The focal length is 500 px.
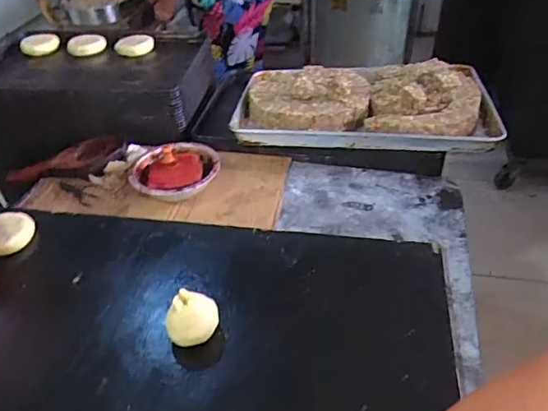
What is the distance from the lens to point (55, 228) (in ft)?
3.17

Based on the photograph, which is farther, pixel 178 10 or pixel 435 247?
pixel 178 10

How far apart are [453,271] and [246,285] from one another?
365 millimetres

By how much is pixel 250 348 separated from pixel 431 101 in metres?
0.73

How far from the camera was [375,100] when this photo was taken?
1.23 m

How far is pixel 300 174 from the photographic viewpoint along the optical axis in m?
1.13

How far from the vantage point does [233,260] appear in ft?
2.90

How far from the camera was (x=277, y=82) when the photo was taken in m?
1.37

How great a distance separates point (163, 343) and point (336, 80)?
0.79 meters

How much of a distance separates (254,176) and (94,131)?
455 mm

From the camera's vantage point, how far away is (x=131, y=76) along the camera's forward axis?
123.9cm

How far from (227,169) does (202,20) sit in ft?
3.98

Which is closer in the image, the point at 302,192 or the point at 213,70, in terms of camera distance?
the point at 302,192

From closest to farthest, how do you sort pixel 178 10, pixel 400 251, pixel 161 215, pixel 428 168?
pixel 400 251 → pixel 161 215 → pixel 428 168 → pixel 178 10

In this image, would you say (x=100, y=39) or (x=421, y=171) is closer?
(x=421, y=171)

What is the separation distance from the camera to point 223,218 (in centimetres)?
101.9

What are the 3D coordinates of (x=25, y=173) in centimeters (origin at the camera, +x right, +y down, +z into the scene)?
(-57.1, -7.5, 115.2)

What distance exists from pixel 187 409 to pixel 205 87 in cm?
93.3

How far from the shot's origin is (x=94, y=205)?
3.387 feet

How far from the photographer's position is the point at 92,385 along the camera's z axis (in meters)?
0.72

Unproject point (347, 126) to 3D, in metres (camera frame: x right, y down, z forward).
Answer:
(0.176, -0.189, 1.202)

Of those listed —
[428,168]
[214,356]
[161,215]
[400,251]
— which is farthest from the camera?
[428,168]

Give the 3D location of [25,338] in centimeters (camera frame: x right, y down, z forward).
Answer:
(-39.1, 20.8, 79.5)
